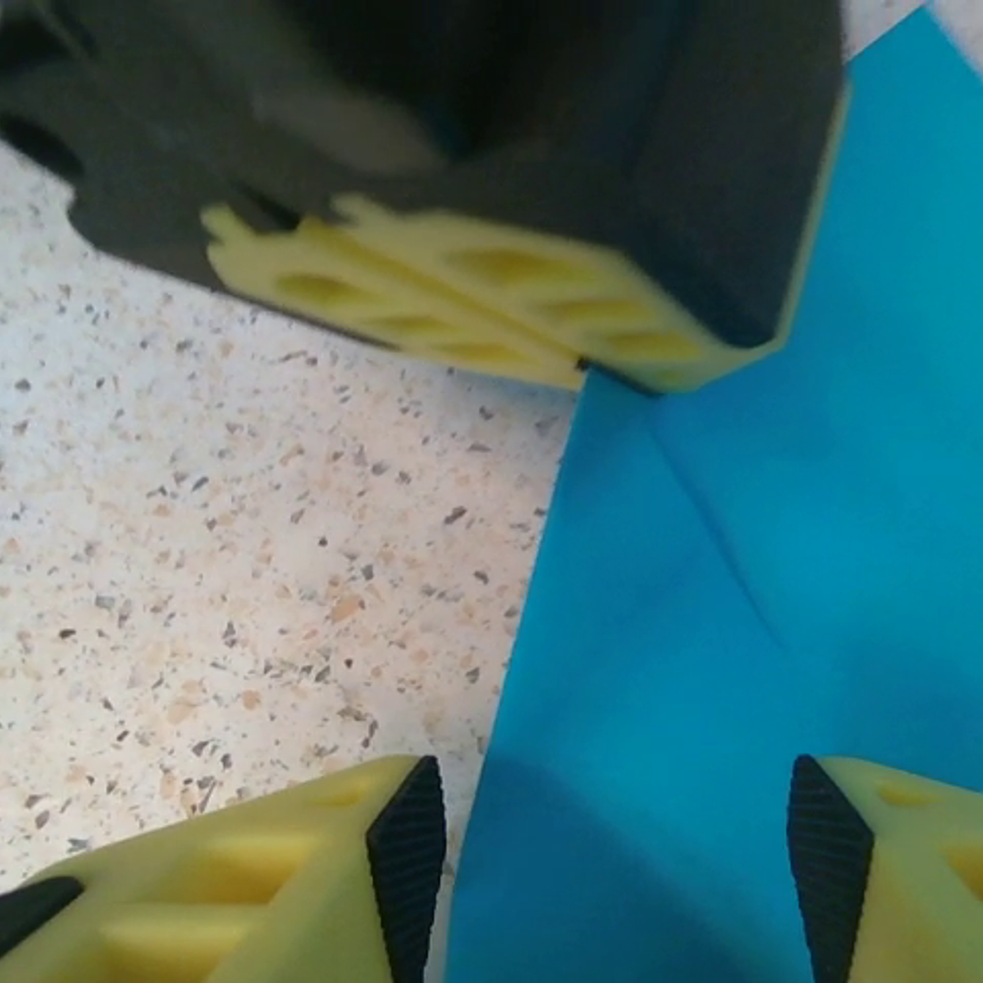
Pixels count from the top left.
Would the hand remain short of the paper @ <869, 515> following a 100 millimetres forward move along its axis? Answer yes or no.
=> No
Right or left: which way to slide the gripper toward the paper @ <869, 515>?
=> Right
